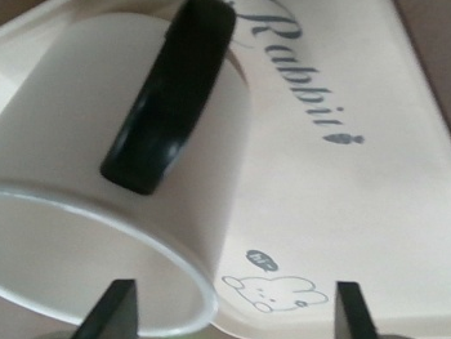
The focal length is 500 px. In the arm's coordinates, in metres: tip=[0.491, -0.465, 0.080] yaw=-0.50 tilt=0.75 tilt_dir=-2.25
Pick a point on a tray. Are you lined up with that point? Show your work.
Tray: at (357, 191)
Spot straight below the gripper: (273, 130)
Offset right in the picture ≈ 0.042 m
Offset up in the picture ≈ -0.037 m
Picture right, in the arm's axes = (cos(yaw), sin(yaw)) = (cos(-0.50), sin(-0.50)) = (0.878, -0.479)
Picture up, in the arm's axes = (-sin(yaw), cos(yaw)) = (0.479, 0.878)
Move = offset right · picture right + offset up · picture up = 0.042 · (0.878, -0.479) + (-0.037) · (0.479, 0.878) = (0.019, -0.053) m
Target = tip + move = (0.491, -0.465) + (0.019, -0.053) = (0.510, -0.518) m
Distance to move = √(0.019² + (-0.053)²) = 0.056 m
Lined up (within 0.02 m)? 0.056 ≥ 0.02, so no
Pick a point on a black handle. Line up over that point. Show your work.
Black handle: at (168, 106)
Spot straight below the gripper: (273, 130)
Offset right in the picture ≈ -0.016 m
Offset up in the picture ≈ 0.077 m
Picture right, in the arm's axes = (cos(yaw), sin(yaw)) = (cos(-0.50), sin(-0.50)) = (0.878, -0.479)
Picture up, in the arm's axes = (-sin(yaw), cos(yaw)) = (0.479, 0.878)
Move = offset right · picture right + offset up · picture up = -0.016 · (0.878, -0.479) + 0.077 · (0.479, 0.878) = (0.023, 0.075) m
Target = tip + move = (0.491, -0.465) + (0.023, 0.075) = (0.514, -0.390) m
Distance to move = √(0.023² + 0.075²) = 0.078 m
Lined up before moving (within 0.02 m)? 0.078 ≥ 0.02, so no
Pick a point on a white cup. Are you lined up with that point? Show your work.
White cup: at (31, 222)
Spot straight below the gripper: (273, 130)
Offset right in the picture ≈ -0.087 m
Offset up in the picture ≈ -0.004 m
Picture right, in the arm's axes = (cos(yaw), sin(yaw)) = (cos(-0.50), sin(-0.50)) = (0.878, -0.479)
Picture up, in the arm's axes = (-sin(yaw), cos(yaw)) = (0.479, 0.878)
Move = offset right · picture right + offset up · picture up = -0.087 · (0.878, -0.479) + (-0.004) · (0.479, 0.878) = (-0.078, 0.038) m
Target = tip + move = (0.491, -0.465) + (-0.078, 0.038) = (0.413, -0.427) m
Distance to move = √((-0.078)² + 0.038²) = 0.087 m
Lined up (within 0.02 m)? 0.087 ≥ 0.02, so no
